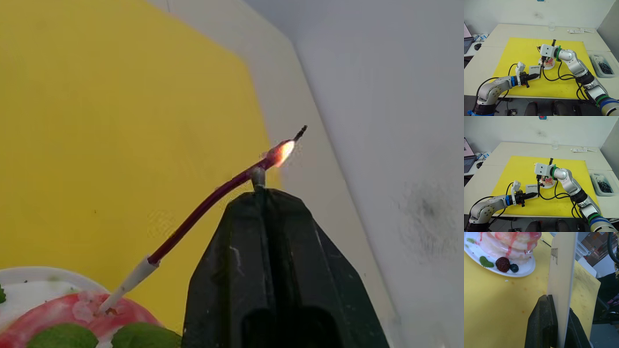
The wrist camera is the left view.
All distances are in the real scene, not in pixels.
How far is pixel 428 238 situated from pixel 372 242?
89mm

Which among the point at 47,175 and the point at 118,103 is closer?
the point at 47,175

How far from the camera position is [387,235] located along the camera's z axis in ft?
1.952

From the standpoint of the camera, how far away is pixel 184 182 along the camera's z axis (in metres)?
0.310

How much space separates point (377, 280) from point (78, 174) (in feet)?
1.689

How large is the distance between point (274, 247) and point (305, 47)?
2.507 feet

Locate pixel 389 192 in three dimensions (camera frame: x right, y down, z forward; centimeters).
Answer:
(27.5, 3.2, 60.4)

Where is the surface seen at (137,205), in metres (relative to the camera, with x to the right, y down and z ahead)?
(-0.070, 0.024, 0.259)

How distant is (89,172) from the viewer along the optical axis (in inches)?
9.47

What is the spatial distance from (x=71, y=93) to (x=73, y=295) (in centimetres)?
16.6

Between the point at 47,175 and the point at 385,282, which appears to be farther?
the point at 385,282

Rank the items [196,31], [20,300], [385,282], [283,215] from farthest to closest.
[385,282], [196,31], [20,300], [283,215]

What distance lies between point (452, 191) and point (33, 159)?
1.882 feet

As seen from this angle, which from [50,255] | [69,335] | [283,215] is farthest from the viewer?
[50,255]

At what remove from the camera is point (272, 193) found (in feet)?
0.296

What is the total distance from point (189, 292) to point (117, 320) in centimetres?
9.3

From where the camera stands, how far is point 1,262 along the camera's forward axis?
180 millimetres

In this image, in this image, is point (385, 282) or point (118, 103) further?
point (385, 282)

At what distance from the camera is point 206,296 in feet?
0.210

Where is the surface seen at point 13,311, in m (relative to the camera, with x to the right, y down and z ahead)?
(-0.091, 0.057, 0.145)

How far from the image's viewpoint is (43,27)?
0.872 feet

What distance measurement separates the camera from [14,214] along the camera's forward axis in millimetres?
193

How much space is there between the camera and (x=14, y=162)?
8.09 inches
